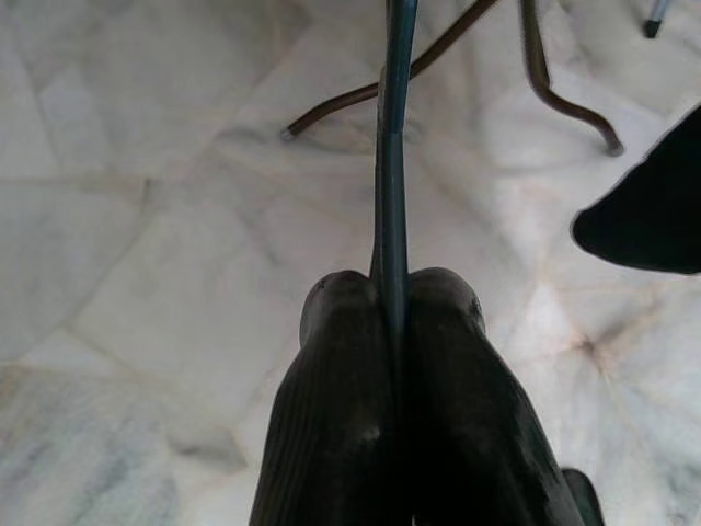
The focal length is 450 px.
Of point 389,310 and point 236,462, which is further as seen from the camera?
point 236,462

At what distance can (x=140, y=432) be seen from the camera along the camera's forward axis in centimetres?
65.6

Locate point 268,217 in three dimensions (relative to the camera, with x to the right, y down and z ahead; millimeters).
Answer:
(-155, -80, 794)

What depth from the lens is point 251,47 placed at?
86.9cm

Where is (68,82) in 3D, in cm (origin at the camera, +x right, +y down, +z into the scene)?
(-55.1, -34.4, 84.2)

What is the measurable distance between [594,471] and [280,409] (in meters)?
0.764

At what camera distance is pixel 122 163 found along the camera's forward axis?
81.6cm

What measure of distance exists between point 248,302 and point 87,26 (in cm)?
65.3

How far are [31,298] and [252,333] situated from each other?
40.3cm

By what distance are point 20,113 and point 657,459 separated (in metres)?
1.253

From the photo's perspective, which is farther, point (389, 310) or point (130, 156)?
point (130, 156)

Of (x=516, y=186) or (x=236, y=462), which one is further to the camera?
(x=516, y=186)

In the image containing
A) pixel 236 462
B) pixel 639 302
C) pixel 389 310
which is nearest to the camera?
pixel 389 310

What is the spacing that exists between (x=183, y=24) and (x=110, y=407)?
0.724m

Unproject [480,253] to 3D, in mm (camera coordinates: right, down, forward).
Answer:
(216, -15, 768)

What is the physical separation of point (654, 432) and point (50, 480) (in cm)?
90.9

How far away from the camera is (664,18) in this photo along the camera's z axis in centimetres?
94.8

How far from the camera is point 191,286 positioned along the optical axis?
29.23 inches

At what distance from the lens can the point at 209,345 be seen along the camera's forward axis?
0.700m

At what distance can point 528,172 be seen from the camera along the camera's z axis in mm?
828

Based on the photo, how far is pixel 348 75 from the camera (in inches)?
34.12

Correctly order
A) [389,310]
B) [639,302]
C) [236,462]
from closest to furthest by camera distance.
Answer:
[389,310]
[236,462]
[639,302]

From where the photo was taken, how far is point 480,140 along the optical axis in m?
0.843
